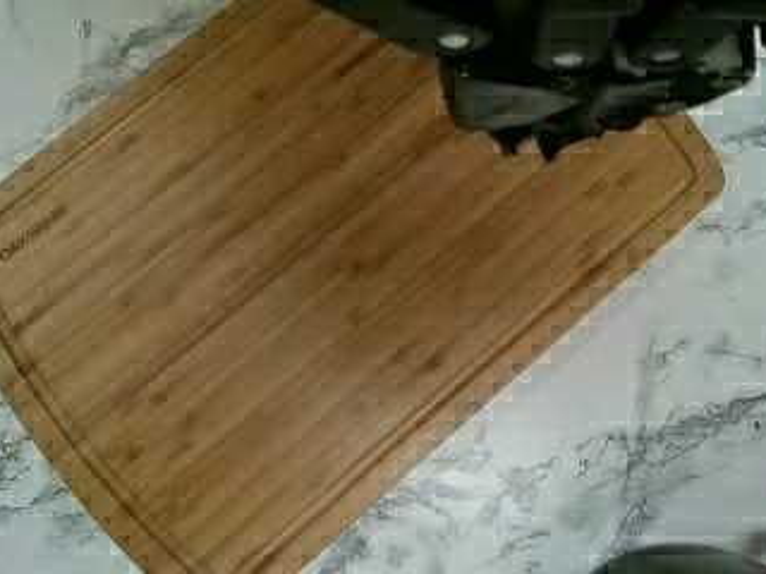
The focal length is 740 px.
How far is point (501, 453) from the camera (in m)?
0.433
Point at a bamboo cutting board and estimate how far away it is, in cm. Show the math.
Pixel: (309, 297)
Endpoints: (158, 60), (473, 411)
Span in pixels = sqrt((473 - 158)^2 + (411 - 60)^2) = 472 px
Physical span: about 29.6 cm
Depth = focal length * physical span / span in pixels = 740 * 29.6 / 472 = 46.4 cm
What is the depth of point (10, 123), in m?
0.476
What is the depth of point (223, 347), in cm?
43.4
